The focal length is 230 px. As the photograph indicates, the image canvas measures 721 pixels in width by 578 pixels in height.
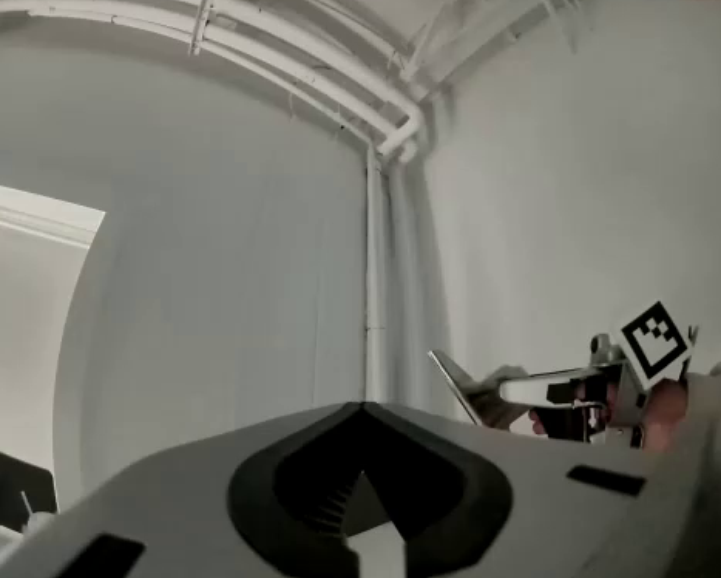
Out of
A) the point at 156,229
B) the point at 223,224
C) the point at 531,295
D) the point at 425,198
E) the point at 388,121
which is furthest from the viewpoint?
the point at 425,198

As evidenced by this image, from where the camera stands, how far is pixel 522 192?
1060 millimetres

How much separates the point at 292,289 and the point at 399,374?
1.994ft

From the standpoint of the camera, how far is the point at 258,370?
0.713 m

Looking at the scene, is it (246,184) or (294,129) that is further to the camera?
(294,129)

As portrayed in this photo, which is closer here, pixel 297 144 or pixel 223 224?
pixel 223 224

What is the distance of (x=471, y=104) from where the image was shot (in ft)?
4.491

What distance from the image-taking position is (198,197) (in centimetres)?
71.3

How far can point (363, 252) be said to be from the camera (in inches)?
45.90

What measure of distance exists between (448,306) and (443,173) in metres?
0.909

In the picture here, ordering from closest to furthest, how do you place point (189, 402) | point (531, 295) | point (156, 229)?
point (189, 402) < point (156, 229) < point (531, 295)

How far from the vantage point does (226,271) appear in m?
0.728

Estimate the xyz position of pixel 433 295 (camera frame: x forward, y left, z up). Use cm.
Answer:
(130.8, -41.8, -3.9)

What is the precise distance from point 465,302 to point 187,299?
122.5 centimetres

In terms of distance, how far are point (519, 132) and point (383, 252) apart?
3.768 feet

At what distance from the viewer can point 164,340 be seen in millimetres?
554

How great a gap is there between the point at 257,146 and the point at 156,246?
0.630m

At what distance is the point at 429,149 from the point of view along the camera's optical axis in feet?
5.181

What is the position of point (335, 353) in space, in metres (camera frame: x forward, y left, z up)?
(0.917, 0.100, -0.260)

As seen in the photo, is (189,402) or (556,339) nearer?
(189,402)

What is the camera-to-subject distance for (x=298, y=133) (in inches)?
43.24

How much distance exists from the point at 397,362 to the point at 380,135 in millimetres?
1334

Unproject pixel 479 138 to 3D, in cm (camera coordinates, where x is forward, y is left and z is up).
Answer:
(129.9, -78.0, 100.1)
